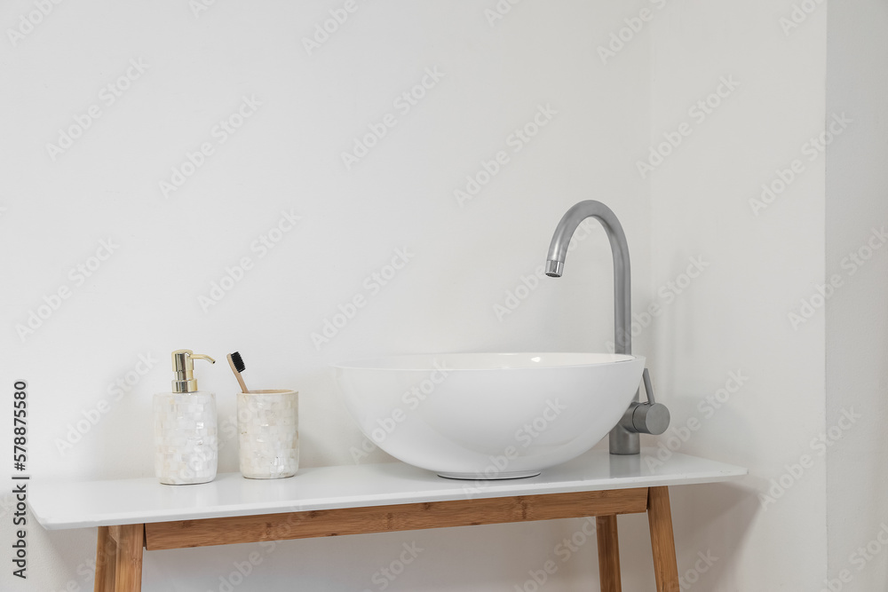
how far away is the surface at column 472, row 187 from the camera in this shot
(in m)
1.8
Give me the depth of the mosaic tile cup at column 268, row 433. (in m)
1.5
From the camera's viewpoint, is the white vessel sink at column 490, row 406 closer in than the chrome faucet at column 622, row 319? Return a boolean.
True
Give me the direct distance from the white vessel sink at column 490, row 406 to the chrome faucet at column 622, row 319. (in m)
0.4
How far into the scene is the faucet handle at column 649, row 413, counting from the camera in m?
1.6
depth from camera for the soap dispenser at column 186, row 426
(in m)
1.5
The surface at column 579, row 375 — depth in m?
1.4
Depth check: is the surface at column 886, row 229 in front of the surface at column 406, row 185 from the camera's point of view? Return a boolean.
True
